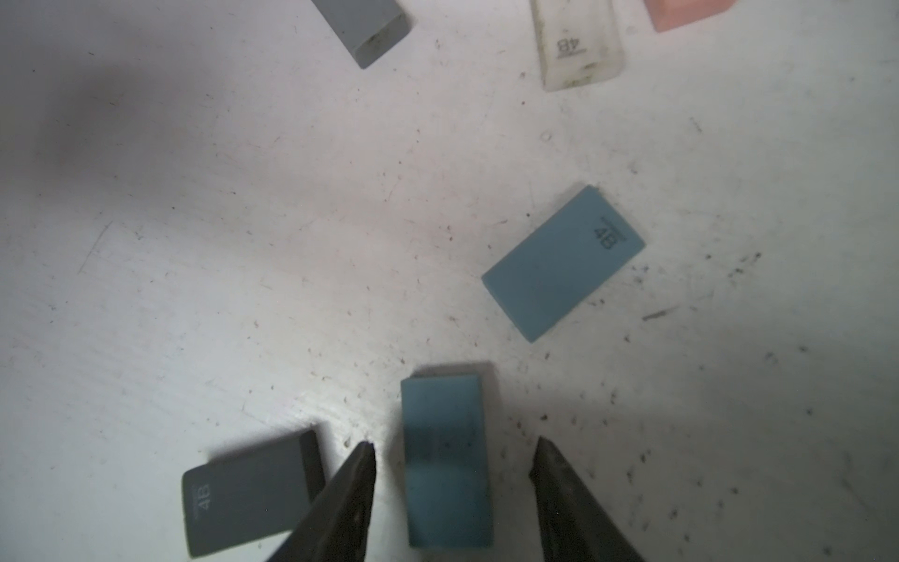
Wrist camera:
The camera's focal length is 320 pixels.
<question>Taking depth into account, what's the distance between the dark grey eraser near (244, 501) and the blue eraser near (445, 457)? [centimetres] No need to be exact. Use a full sentence.</question>
<answer>The Euclidean distance from the dark grey eraser near (244, 501) to the blue eraser near (445, 457) measures 7 centimeters.</answer>
<question>Please, the length of the dark grey eraser near (244, 501)? [centimetres] No need to be exact. Use a full sentence.</question>
<answer>The length of the dark grey eraser near (244, 501) is about 5 centimeters.</answer>
